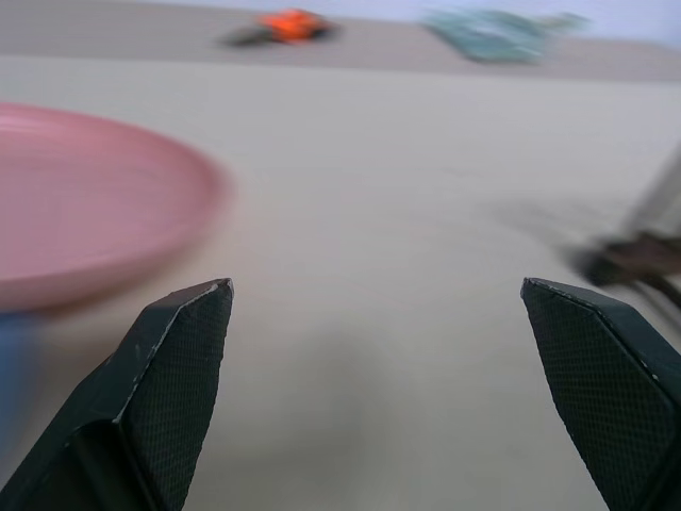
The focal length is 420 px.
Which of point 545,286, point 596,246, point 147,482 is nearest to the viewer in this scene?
point 147,482

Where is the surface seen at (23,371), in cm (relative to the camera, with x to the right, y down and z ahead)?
(-10.8, 3.9, 14.2)

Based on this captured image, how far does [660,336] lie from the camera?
6.8 cm

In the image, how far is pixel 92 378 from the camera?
6.1 cm

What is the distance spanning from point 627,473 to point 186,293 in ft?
0.271

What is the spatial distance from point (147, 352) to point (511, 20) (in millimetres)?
722

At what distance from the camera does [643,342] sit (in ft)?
0.219

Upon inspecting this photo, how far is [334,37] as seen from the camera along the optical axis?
20.54 inches

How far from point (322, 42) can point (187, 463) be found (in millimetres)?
520

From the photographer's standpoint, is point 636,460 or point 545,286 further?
point 545,286

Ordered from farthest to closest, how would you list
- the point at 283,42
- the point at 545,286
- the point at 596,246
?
the point at 283,42 → the point at 596,246 → the point at 545,286

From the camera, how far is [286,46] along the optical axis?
1.549 feet

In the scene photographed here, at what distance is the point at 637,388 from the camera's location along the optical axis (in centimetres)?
6.3

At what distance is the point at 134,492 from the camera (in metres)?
0.060

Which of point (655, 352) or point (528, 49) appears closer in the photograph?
point (655, 352)

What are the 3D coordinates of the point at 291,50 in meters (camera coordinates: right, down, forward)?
(-0.055, -0.230, 0.462)

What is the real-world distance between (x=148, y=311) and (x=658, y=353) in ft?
0.274

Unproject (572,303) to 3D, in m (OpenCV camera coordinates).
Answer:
(0.044, 0.009, 0.080)

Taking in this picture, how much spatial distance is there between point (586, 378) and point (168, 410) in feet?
0.241

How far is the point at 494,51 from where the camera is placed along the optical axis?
0.571 meters

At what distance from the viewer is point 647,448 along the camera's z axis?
62 millimetres

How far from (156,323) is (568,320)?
0.076 meters
